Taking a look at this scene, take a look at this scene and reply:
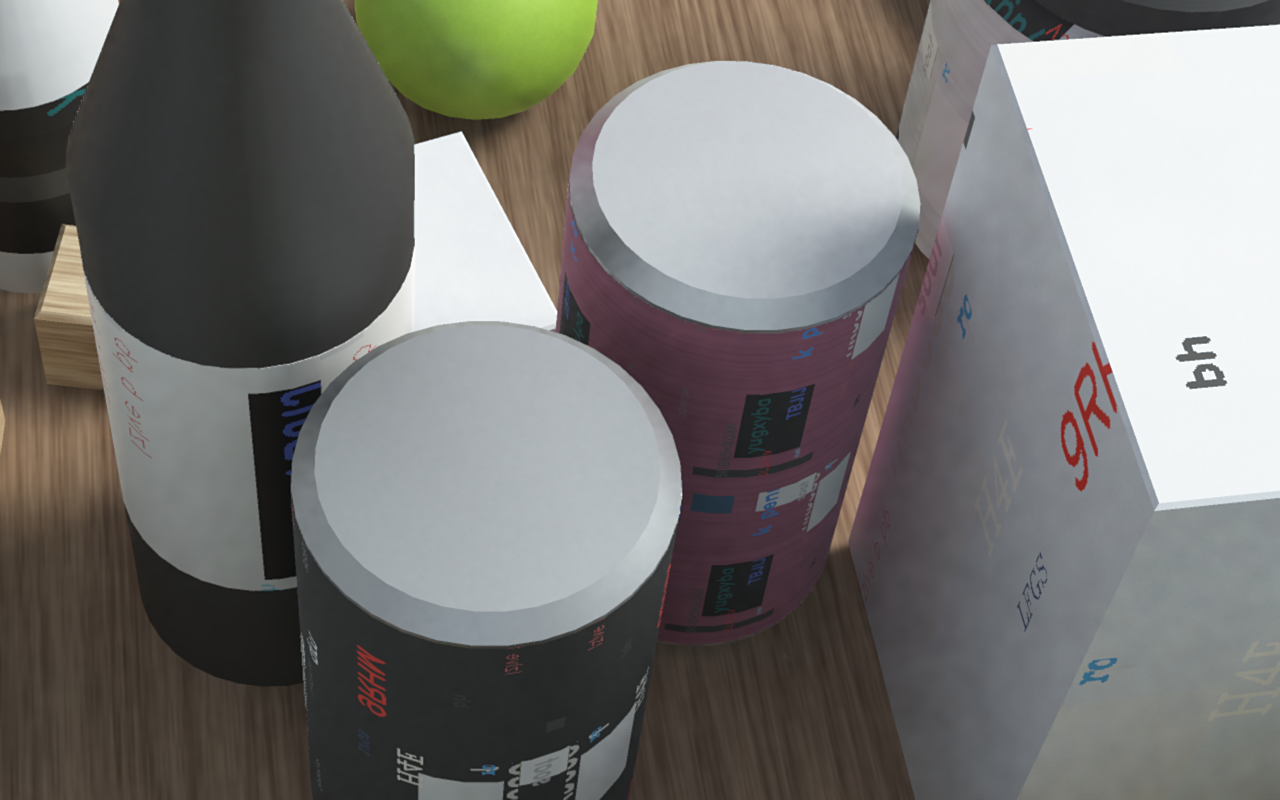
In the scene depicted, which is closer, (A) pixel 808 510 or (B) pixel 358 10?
(A) pixel 808 510

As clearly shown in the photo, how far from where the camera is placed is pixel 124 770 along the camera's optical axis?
0.49 metres

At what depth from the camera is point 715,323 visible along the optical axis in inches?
16.60

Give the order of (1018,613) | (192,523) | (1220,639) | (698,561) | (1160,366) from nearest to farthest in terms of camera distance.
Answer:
(1160,366), (1220,639), (1018,613), (192,523), (698,561)

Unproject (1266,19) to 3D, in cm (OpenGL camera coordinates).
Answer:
(13.3, 8.1, -50.2)

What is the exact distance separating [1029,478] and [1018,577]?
21 millimetres

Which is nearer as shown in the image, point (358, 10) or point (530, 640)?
point (530, 640)

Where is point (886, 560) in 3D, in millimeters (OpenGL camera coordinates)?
(53, -34, -506)

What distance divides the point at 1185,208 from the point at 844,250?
67 millimetres

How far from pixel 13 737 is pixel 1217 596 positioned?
254 mm

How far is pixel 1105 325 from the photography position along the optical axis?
14.63 inches

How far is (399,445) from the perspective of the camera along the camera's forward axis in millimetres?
396

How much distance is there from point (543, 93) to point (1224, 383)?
257 millimetres

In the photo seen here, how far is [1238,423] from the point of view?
362 millimetres

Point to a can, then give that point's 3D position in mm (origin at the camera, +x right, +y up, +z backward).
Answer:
(742,311), at (18, 16, -421)

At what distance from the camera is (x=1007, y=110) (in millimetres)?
401

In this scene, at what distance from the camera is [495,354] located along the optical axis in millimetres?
409

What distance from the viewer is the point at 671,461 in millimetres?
402
